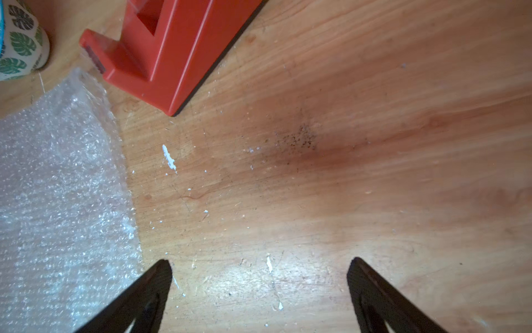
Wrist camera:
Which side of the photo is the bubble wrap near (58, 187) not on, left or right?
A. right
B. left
A.
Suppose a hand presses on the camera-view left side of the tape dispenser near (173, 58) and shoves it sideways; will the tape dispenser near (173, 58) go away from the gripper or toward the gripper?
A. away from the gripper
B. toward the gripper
B.
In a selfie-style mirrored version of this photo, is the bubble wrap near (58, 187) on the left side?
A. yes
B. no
B.
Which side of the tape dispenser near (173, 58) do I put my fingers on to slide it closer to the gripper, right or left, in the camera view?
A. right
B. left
B.
